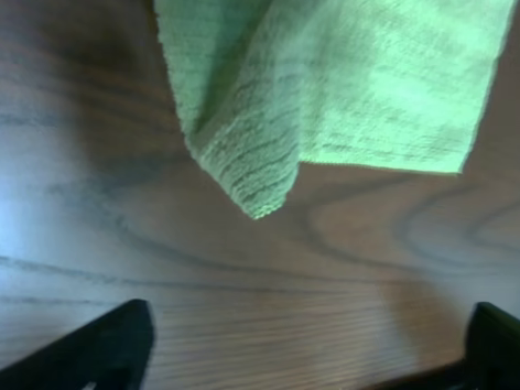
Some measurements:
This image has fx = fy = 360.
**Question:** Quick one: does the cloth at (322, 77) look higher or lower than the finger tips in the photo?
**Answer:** Higher

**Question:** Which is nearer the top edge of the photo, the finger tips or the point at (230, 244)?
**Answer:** The point at (230, 244)

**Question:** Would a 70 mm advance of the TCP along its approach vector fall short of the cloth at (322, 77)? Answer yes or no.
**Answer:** Yes

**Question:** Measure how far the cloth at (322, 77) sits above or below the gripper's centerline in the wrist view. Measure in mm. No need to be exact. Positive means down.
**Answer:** -41

